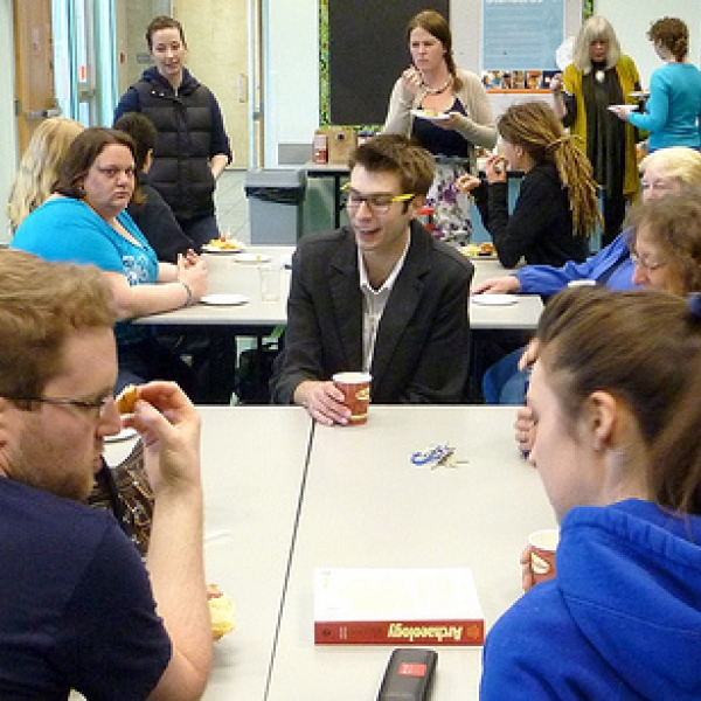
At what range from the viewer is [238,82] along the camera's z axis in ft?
47.9

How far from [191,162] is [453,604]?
15.1ft

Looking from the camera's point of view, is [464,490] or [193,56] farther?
[193,56]

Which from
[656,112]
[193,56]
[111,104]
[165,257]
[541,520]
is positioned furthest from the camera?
[193,56]

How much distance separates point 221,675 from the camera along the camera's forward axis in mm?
1570

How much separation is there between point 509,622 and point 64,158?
2921 mm

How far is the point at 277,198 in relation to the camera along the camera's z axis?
795 centimetres

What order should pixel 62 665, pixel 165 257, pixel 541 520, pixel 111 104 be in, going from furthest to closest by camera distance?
pixel 111 104 > pixel 165 257 > pixel 541 520 > pixel 62 665

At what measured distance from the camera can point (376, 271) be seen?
3230mm

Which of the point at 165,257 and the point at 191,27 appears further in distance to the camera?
the point at 191,27

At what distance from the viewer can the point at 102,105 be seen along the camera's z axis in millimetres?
11133

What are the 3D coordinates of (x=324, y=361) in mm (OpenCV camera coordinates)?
(-75, 32, 3215)

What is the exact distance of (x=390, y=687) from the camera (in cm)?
150

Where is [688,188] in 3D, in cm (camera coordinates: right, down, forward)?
(96, -46, 318)

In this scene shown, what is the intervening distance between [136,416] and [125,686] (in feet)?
1.75

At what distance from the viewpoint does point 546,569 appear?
1703 millimetres

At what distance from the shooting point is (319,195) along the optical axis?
8398mm

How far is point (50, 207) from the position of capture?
11.6ft

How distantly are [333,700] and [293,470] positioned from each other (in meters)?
0.91

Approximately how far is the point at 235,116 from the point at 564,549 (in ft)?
45.9

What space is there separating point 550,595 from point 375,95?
800 cm

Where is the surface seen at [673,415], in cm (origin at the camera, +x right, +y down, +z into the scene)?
(34, 7, 119)

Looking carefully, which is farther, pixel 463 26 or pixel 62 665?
pixel 463 26
